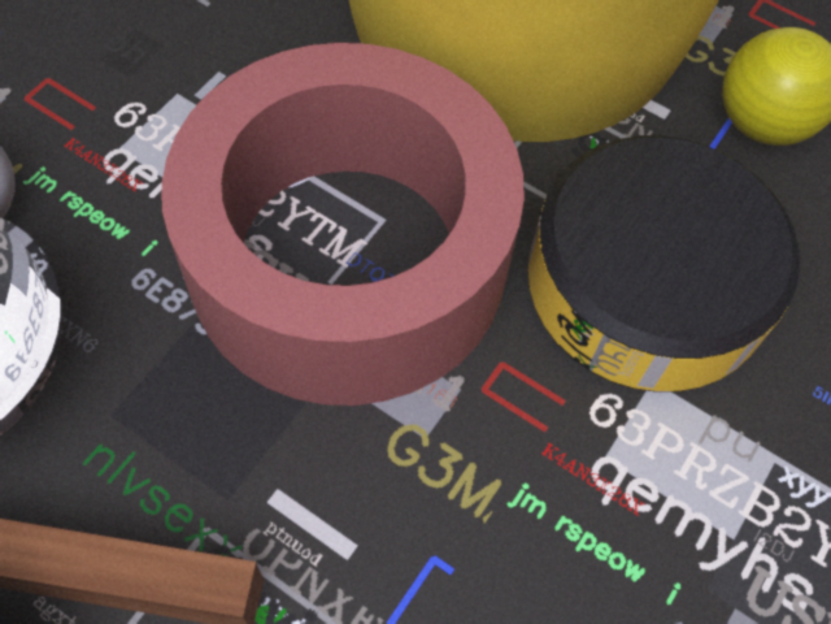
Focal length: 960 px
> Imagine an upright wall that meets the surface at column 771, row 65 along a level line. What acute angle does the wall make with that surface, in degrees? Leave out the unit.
54
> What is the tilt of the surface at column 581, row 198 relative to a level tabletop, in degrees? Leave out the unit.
0
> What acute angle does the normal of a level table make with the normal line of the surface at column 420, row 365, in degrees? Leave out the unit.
90
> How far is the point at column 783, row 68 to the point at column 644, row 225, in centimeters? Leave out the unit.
8.4
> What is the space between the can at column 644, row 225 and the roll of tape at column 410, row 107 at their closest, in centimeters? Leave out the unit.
0.7
